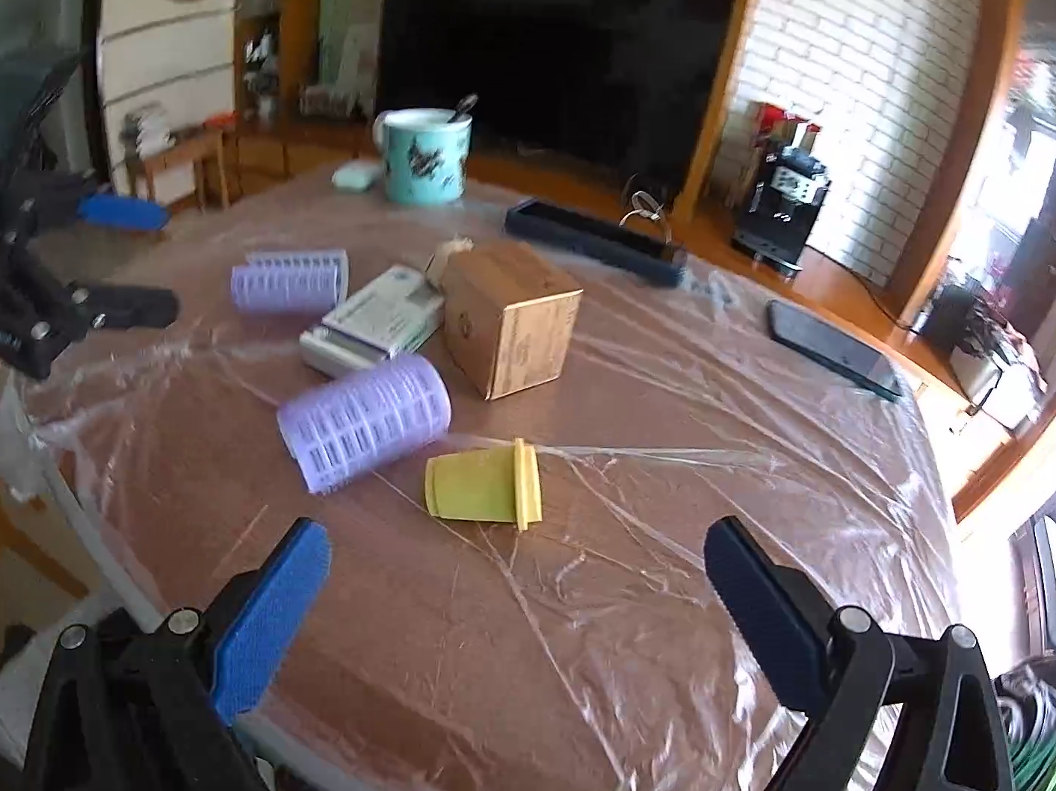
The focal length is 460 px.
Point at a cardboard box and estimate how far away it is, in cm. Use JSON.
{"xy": [511, 308], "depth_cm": 19.9}
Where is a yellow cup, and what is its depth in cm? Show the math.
Position in the image: (486, 483)
Opposite edges: (425, 497), (540, 481)
Size in the image = sqrt((540 - 425)^2 + (497 - 481)^2) = 116 px
Actual size ≈ 4.4 cm
Depth = focal length * actual size / size in the image = 460 * 4.4 / 116 = 17.4 cm
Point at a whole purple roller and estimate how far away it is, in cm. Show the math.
Position in the image: (365, 419)
Opposite edges: (346, 376), (387, 461)
Size in the image = sqrt((387 - 346)^2 + (461 - 376)^2) = 94 px
Actual size ≈ 3.9 cm
Depth = focal length * actual size / size in the image = 460 * 3.9 / 94 = 19.1 cm
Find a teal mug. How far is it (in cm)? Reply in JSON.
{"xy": [424, 146], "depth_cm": 35.7}
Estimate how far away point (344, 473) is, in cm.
17.7
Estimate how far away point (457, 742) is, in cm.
12.1
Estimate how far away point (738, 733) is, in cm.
12.7
